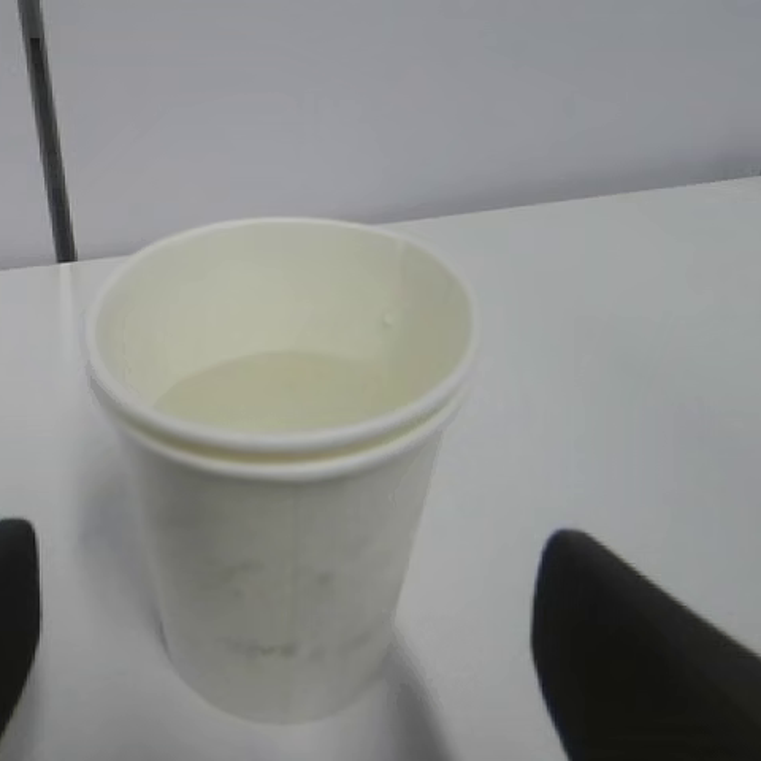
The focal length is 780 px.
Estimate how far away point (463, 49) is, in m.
0.345
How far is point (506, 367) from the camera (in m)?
0.275
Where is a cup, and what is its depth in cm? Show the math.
Pixel: (282, 363)
Endpoints: (180, 674), (315, 221)
Size in pixels = sqrt((315 - 180)^2 + (674 - 221)^2) = 473 px
Physical size: about 10.2 cm
Distance = focal length * physical size / size in pixels = 780 * 10.2 / 473 = 16.8 cm
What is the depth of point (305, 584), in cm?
13.6
